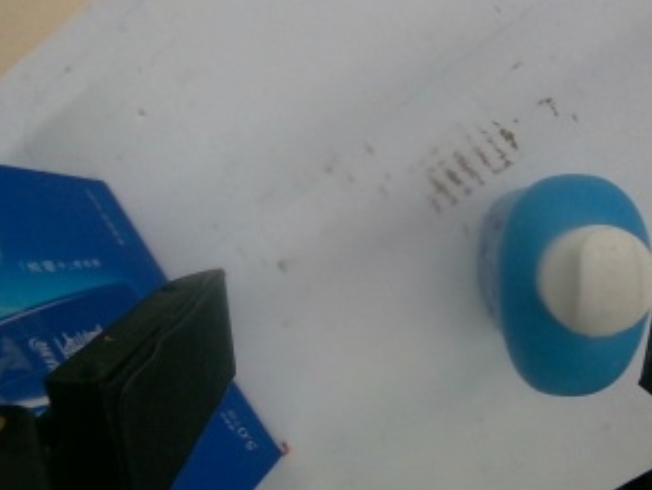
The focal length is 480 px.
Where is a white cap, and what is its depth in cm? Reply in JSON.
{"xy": [597, 275], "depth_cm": 13.3}
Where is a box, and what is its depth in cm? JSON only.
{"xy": [34, 263], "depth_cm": 25.7}
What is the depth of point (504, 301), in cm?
17.5
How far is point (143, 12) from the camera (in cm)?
35.3
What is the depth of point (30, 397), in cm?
21.0
